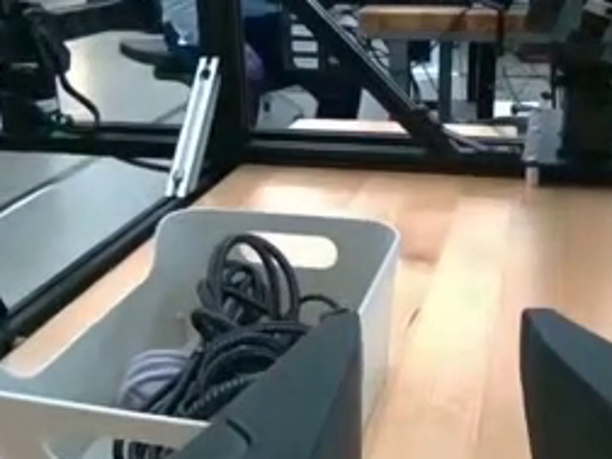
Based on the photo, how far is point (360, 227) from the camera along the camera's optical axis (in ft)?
1.42

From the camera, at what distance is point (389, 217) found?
0.66m

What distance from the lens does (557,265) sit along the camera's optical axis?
55.6cm

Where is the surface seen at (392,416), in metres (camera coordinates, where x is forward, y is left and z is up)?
(0.409, -0.046, -0.097)

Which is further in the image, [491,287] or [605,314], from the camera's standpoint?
[491,287]

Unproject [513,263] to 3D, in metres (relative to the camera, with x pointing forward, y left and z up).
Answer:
(0.565, -0.152, -0.025)

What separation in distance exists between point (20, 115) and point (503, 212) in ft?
1.76

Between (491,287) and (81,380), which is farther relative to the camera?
(491,287)

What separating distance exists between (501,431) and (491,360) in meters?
0.07

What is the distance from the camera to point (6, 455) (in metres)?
0.31

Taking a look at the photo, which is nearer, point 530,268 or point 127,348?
point 127,348

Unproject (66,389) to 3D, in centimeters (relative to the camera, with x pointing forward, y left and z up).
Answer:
(36.8, 10.7, -7.2)

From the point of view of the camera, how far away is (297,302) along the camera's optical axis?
0.42 m

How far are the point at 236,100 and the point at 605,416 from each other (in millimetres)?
755

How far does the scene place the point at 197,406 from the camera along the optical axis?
1.117 feet

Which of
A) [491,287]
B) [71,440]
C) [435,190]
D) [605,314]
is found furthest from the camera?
[435,190]

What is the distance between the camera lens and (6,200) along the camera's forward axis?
342.3cm

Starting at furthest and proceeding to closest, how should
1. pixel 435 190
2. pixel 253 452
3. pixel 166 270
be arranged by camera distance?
1. pixel 435 190
2. pixel 166 270
3. pixel 253 452

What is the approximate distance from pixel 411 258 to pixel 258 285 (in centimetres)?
17.5

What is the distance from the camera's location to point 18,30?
839mm

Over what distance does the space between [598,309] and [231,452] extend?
47.4 cm

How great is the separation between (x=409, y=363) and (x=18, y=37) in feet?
1.95

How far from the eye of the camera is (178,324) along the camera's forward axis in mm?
463
